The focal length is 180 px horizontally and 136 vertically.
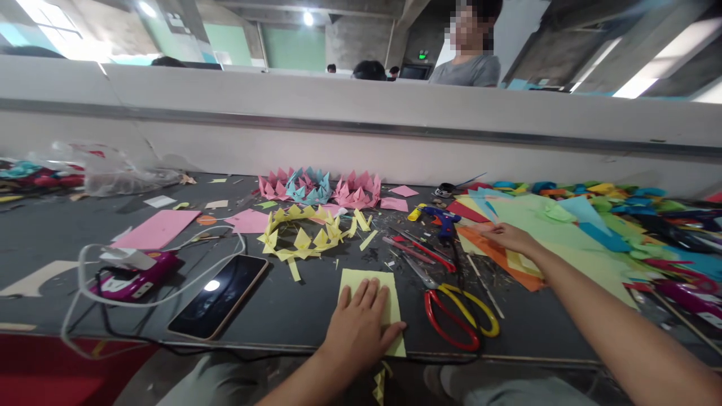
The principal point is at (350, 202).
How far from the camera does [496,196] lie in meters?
0.669

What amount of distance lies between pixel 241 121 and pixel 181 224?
1.411 feet

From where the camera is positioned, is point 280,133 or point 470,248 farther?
point 280,133

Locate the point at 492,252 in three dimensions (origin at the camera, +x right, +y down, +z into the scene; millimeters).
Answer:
(345, 162, 432)

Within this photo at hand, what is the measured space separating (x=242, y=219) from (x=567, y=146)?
1.176 metres

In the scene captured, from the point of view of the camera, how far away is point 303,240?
36.4 cm

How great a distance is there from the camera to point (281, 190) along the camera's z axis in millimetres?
544

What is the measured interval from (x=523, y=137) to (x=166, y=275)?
112.1 cm

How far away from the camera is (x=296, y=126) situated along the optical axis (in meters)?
0.561

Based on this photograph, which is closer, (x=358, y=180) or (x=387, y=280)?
(x=387, y=280)

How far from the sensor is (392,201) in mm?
592

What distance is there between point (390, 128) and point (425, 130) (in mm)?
109

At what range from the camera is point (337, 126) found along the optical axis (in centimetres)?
56.2

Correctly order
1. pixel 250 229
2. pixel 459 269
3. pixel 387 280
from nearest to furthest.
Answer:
pixel 387 280 → pixel 459 269 → pixel 250 229

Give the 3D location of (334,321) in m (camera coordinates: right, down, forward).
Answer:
(-0.022, 0.235, 0.266)

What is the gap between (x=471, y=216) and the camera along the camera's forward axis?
553 mm

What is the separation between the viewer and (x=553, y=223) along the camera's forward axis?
21.47 inches

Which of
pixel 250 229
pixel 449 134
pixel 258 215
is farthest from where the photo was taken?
pixel 449 134

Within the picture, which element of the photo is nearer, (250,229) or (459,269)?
(459,269)

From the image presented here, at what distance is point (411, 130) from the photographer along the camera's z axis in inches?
22.85

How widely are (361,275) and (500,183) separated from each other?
0.723 metres

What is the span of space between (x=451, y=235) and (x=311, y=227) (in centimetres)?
35.8

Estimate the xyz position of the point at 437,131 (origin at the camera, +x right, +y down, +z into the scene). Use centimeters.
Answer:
(29.1, -31.3, 59.0)
